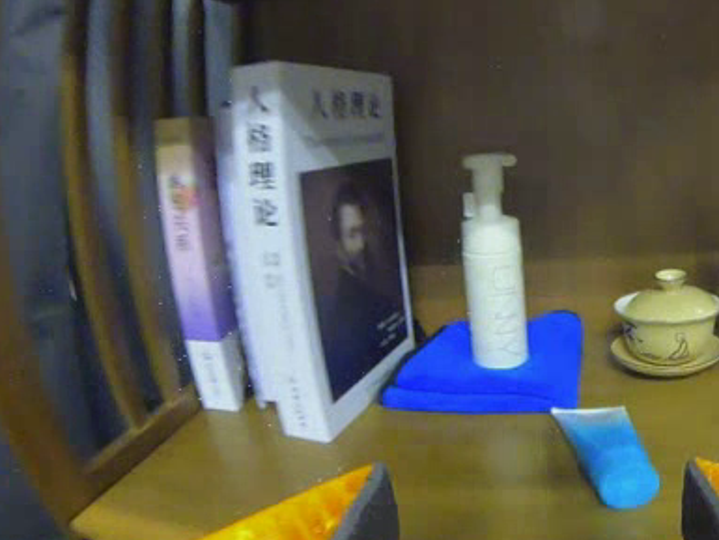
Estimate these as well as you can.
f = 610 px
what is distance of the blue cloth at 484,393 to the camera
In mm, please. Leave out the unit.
409
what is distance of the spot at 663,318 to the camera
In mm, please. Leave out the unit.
383
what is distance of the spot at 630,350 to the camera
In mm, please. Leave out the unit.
421
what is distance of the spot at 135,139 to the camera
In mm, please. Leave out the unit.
383
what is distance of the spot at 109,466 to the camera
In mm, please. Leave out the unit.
347
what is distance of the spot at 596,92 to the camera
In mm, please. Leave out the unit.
467
